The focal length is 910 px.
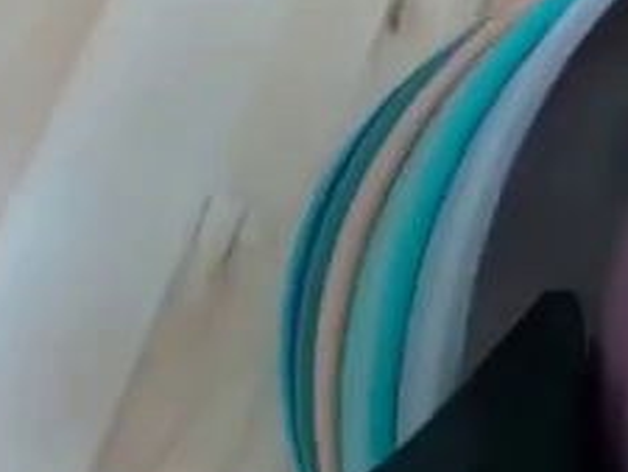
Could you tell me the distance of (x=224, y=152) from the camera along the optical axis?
0.849 feet

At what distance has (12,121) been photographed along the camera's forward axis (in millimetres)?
251

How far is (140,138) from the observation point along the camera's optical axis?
256 millimetres

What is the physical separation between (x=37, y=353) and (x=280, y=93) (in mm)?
92

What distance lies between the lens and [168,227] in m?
0.256

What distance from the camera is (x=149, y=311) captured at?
0.255 m

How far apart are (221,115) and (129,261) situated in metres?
0.046

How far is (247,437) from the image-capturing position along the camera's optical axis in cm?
25.8

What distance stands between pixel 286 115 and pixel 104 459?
0.102m

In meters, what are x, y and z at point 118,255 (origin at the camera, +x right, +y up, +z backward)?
(-0.049, -0.005, -0.254)

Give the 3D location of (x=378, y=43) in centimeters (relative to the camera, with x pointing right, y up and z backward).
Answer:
(1.9, 5.7, -26.6)

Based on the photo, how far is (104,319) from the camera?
0.830 ft

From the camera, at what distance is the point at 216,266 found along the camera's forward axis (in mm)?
258

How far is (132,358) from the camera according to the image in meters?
0.254

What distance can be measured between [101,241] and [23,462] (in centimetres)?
5.7

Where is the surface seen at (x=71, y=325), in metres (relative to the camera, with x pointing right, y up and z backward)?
(-0.060, -0.022, -0.252)

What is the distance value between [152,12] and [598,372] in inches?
7.72
